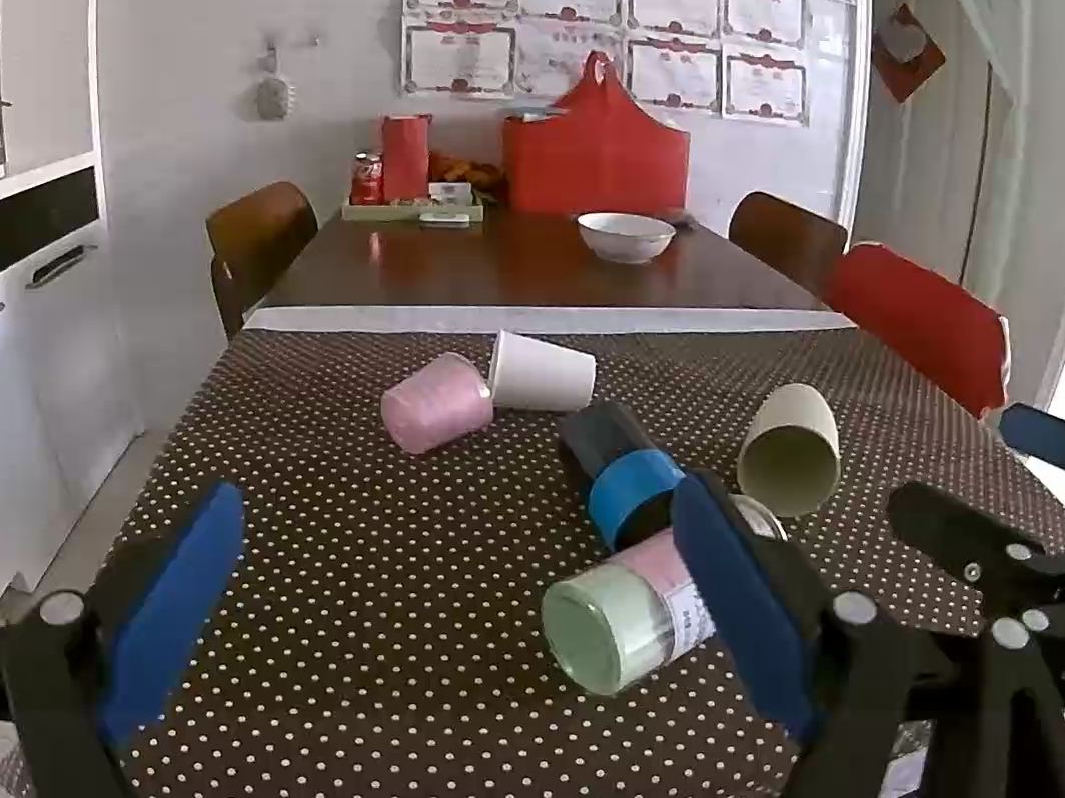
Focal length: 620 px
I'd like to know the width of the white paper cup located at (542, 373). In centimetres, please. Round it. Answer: 6
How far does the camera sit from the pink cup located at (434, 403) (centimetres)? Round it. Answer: 48
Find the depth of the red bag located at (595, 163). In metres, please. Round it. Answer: 1.32
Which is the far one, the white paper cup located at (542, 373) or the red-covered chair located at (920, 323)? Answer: red-covered chair
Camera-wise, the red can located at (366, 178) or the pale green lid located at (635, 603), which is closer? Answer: pale green lid
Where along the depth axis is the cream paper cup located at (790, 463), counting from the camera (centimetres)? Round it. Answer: 43
